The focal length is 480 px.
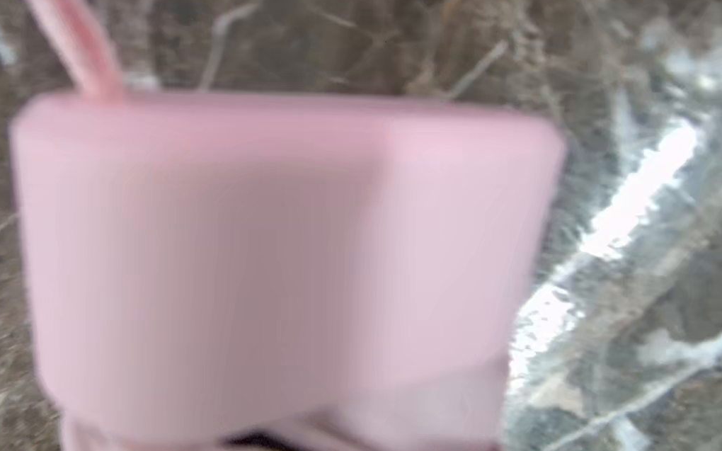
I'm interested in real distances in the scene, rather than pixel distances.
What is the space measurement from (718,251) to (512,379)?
59 millimetres

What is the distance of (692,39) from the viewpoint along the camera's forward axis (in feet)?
0.46

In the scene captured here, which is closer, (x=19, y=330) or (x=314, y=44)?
(x=314, y=44)

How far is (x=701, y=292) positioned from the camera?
0.507 feet

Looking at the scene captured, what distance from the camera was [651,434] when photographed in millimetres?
165

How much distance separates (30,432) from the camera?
0.19 meters

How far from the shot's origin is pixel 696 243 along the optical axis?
0.498 ft

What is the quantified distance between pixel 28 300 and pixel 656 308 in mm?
217

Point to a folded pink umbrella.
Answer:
(286,284)

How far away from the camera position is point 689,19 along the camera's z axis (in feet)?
0.46

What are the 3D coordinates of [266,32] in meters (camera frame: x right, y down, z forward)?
(-0.029, -0.053, 0.144)

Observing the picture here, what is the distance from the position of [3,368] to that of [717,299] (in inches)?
10.07

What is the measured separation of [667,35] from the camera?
0.14m

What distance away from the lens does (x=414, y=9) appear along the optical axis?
14.1cm

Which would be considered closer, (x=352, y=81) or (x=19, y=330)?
(x=352, y=81)

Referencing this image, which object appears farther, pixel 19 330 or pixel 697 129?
pixel 19 330

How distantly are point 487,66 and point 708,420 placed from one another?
11.4 cm

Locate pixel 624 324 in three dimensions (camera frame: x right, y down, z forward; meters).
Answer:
(0.071, 0.027, 0.158)
